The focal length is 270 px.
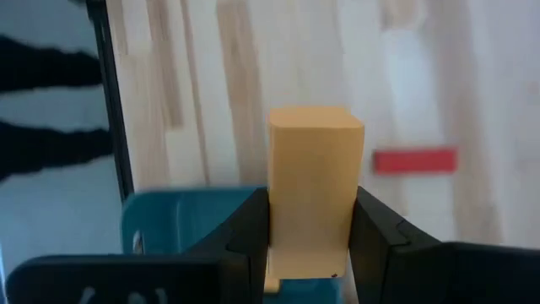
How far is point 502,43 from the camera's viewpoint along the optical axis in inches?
10.36

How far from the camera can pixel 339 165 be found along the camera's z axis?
0.299 feet

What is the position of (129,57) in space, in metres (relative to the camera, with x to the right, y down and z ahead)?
(-0.187, -0.124, 0.348)

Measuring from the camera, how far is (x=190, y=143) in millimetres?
338

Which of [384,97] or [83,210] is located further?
[83,210]

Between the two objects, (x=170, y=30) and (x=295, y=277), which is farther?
(x=170, y=30)

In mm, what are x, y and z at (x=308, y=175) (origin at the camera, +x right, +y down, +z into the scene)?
(11, 7, 92)

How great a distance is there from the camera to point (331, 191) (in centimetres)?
9.4

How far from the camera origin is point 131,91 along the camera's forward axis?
0.351 metres

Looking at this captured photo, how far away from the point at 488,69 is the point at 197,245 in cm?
32.5

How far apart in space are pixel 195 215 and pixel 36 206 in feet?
3.815

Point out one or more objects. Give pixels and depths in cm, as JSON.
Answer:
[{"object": "small orange rectangular block", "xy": [314, 182], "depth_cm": 9.3}]

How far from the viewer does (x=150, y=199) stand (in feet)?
0.953

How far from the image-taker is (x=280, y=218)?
9.6cm

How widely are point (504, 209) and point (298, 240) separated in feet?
0.931

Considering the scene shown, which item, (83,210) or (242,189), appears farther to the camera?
(83,210)

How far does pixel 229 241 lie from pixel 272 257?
4.2 cm

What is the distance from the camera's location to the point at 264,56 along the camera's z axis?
312 mm
